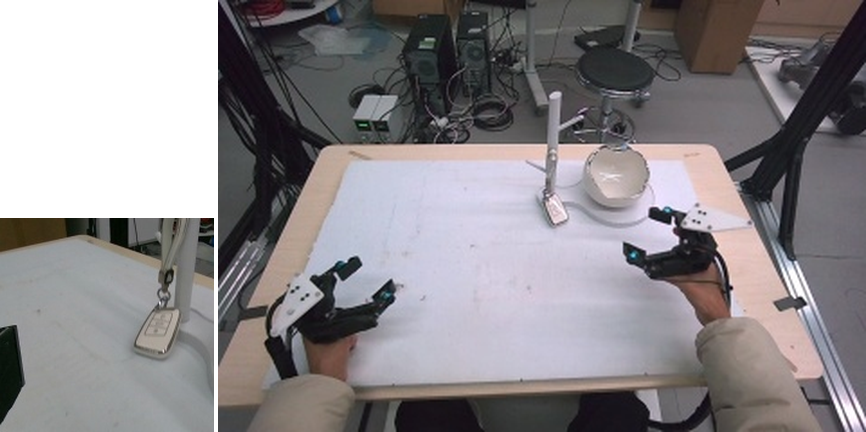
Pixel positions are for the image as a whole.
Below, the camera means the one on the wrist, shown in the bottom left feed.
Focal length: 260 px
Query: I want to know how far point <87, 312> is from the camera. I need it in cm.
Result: 37.9 centimeters
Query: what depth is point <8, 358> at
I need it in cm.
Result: 8.0 centimeters
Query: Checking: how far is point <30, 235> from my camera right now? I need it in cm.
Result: 174.4 centimeters
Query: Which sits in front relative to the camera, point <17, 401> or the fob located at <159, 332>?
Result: point <17, 401>
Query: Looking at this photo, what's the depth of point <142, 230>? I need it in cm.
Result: 230.5 centimeters
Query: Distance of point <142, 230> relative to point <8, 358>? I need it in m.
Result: 2.403 meters
